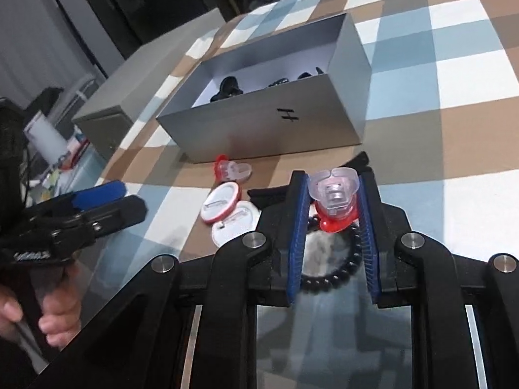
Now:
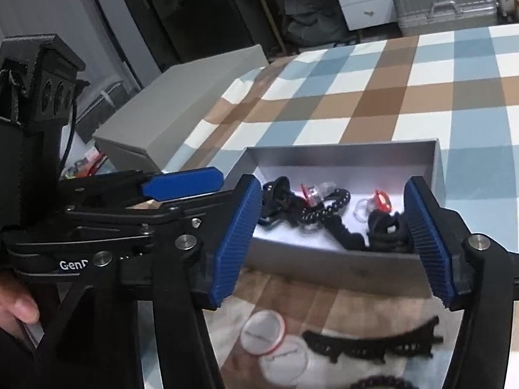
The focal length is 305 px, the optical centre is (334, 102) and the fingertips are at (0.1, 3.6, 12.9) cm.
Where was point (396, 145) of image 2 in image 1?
[316, 25]
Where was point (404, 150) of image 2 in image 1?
[323, 28]
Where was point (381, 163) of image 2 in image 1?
[308, 46]
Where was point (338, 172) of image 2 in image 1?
[277, 63]
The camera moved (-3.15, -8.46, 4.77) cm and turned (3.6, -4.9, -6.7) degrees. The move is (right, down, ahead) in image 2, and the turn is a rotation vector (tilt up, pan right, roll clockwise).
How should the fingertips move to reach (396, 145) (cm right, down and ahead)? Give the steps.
In image 1: (316, 25)
Lens distortion: small
Without the rotation = (316, 25) rotated by (-3.6, 4.9, 6.7) degrees = (350, 45)
Disparity in y = 45 - 145 = -100 px
Pixels from centre = 45 - 102 = -57 px
Depth = (focal length * move down - pixels from centre * move ahead) / disparity = (305 * (-8.46) - (-57) * 4.77) / (-100) = (-2580.3 - (-271.89)) / (-100) = -2308.41 / (-100) = 23.1 cm
Right of the camera = (x - centre x) * depth / focal length = (396 - 334) * 23.1 / 305 = 4.7 cm
Down from the camera = (y - centre y) * depth / focal length = (145 - 102) * 23.1 / 305 = 3.3 cm
From the fingertips = (right, down, depth) - fingertips = (4.7, 3.3, 23.1) - (0.1, 3.6, 12.9) = (4.6, -0.3, 10.2) cm
Between the fingers? no
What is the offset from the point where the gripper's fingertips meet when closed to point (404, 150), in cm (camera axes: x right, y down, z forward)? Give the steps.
In image 1: (323, 28)
Lens distortion: small
Without the rotation = (323, 28) rotated by (-3.6, 4.9, 6.7) degrees = (357, 49)
Disparity in y = 49 - 150 = -101 px
Pixels from centre = 49 - 102 = -53 px
Depth = (focal length * move down - pixels from centre * move ahead) / disparity = (305 * (-8.46) - (-53) * 4.77) / (-101) = (-2580.3 - (-252.81)) / (-101) = -2327.49 / (-101) = 23.0 cm
Right of the camera: about 5.5 cm
Down from the camera: about 3.7 cm
From the fingertips = (right, down, depth) - fingertips = (5.5, 3.7, 23.0) - (0.1, 3.6, 12.9) = (5.4, 0.1, 10.1) cm
Between the fingers? no
